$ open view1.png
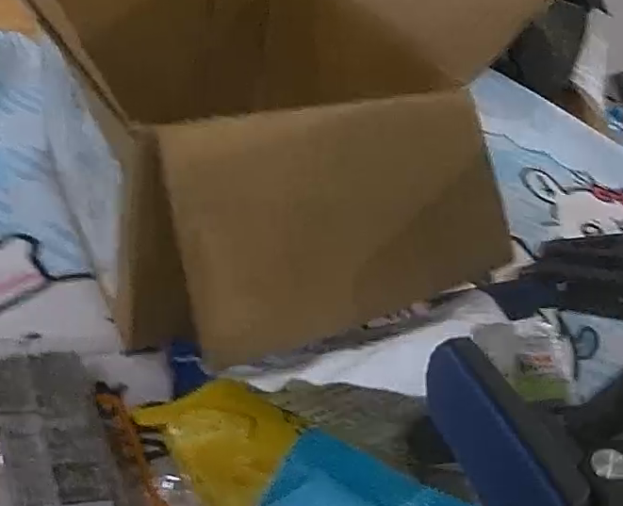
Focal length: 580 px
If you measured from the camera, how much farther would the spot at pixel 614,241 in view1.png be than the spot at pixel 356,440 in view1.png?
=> 0.054m
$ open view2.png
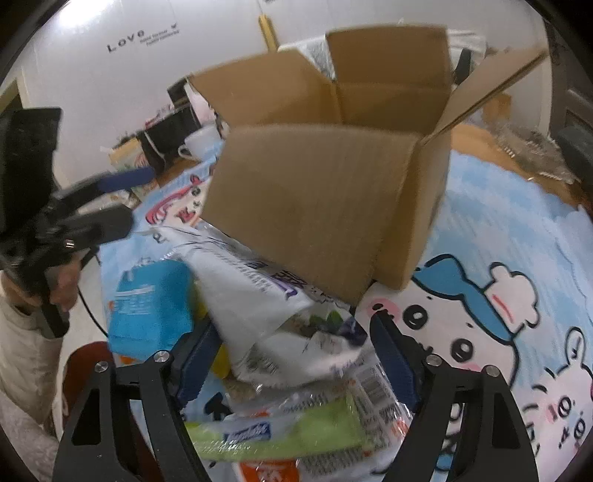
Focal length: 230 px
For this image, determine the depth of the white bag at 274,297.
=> 0.093m
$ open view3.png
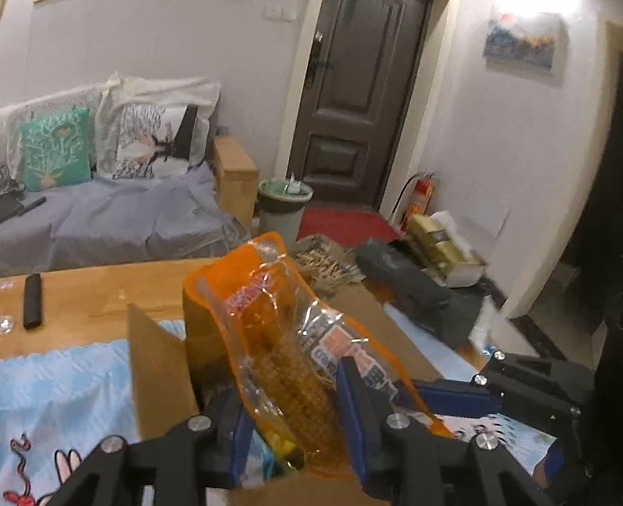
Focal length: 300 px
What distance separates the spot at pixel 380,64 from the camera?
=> 1.793m
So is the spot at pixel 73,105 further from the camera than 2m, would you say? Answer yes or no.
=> no
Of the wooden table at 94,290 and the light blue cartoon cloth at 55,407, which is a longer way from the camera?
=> the wooden table
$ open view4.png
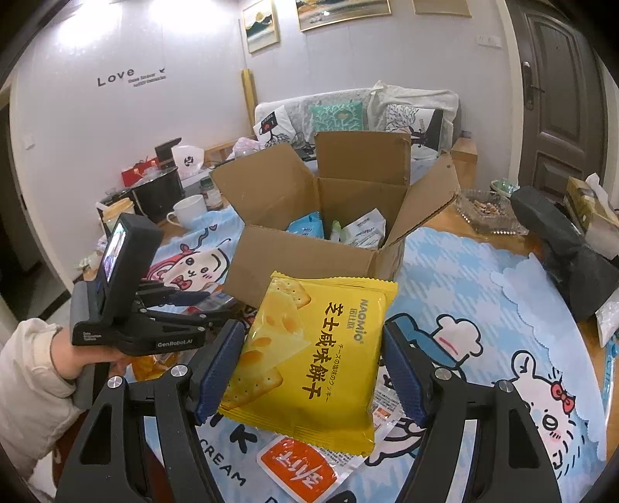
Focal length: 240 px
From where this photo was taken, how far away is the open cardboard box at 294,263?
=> 0.190m
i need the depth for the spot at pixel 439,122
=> 1.096m
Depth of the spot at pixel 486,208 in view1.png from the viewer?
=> 0.217m
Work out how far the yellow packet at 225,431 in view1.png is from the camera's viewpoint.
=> 0.191m
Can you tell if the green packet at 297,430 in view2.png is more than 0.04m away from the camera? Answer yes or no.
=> yes
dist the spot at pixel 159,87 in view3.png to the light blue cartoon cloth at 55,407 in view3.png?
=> 1.461m
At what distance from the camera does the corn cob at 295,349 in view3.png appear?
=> 0.113m
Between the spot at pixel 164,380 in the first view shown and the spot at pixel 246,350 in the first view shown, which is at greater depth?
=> the spot at pixel 164,380 in the first view shown
